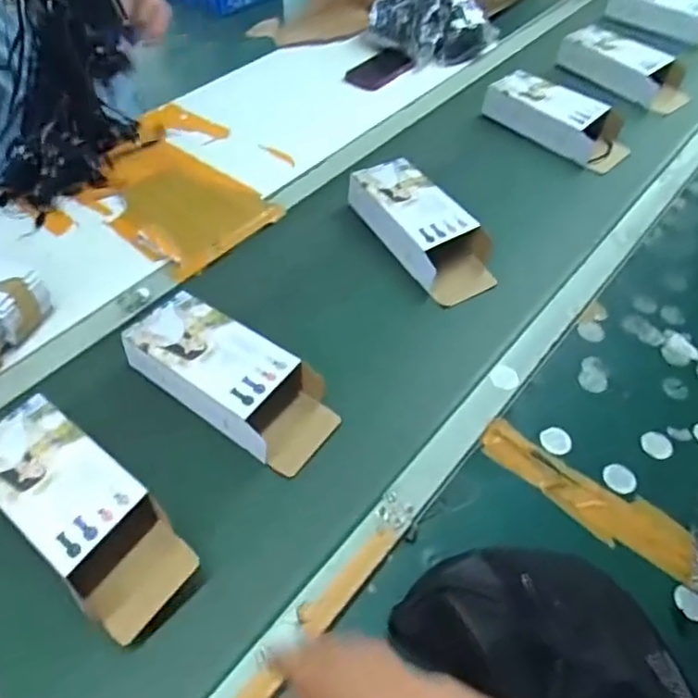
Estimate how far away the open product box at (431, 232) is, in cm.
87.3
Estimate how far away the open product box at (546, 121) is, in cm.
106.1
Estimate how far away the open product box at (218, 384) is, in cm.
70.4
